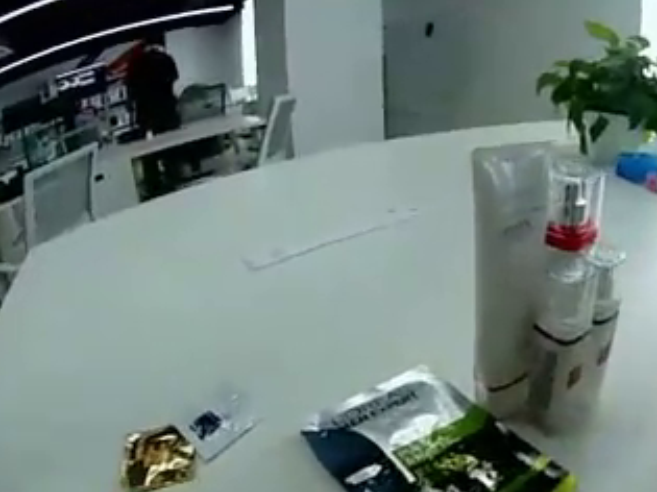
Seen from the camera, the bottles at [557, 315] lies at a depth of 8.6 inches.
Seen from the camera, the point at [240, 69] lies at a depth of 212.0 inches.
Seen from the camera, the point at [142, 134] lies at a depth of 111.7 inches.
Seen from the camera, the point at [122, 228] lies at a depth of 34.5 inches.
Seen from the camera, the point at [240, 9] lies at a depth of 205.0 inches.
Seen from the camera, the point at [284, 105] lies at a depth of 78.4 inches.
